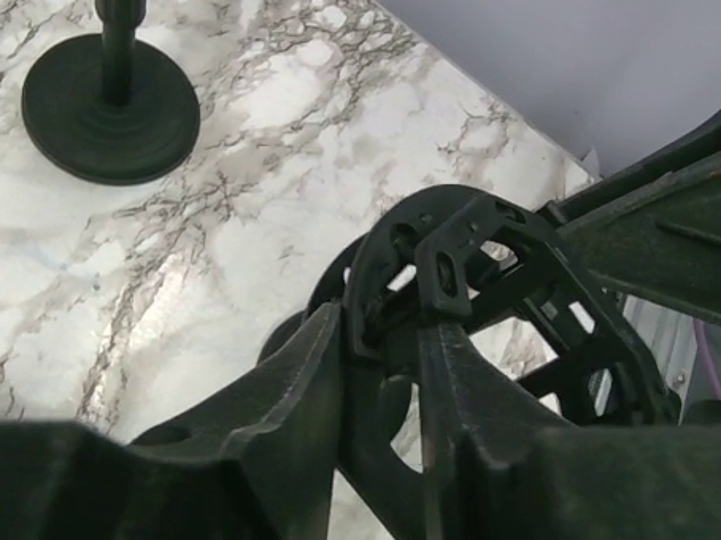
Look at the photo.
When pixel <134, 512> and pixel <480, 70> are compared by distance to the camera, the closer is pixel <134, 512>.
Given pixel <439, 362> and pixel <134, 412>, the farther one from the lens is pixel <134, 412>.
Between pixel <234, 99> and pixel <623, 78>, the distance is 34.1 centimetres.
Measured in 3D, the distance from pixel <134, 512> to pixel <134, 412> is 37.8 centimetres.
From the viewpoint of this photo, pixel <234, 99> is 47.3 centimetres away.
